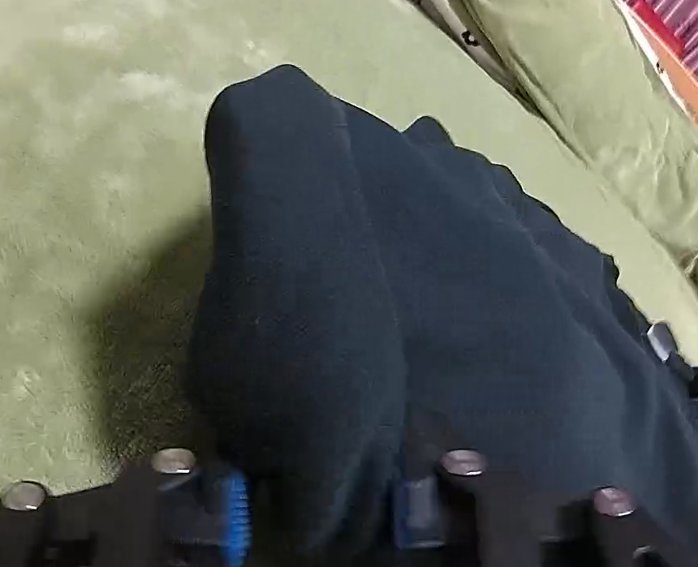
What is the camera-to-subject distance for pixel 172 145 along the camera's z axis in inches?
6.63

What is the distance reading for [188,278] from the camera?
0.459 ft

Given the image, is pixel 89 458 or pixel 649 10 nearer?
pixel 89 458

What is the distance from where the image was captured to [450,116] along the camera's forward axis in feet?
1.254

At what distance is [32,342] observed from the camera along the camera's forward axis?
3.97 inches

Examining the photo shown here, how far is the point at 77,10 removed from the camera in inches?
7.15

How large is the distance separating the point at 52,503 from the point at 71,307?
0.058m

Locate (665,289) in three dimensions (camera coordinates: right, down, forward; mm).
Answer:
(383, 15, 517)

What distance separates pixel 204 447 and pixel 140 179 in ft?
0.287

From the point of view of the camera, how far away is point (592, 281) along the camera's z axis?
315 millimetres

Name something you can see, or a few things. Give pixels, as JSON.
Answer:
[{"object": "black T-shirt", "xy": [390, 272]}]

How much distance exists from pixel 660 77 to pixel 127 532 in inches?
40.04

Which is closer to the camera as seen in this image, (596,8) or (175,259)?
(175,259)

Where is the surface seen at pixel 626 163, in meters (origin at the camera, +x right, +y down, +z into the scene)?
(0.396, -0.160, 0.615)

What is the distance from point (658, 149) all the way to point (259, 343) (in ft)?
2.531

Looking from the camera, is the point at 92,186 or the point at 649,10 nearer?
the point at 92,186

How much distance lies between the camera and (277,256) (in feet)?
0.326

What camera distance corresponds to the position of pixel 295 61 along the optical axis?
0.276m
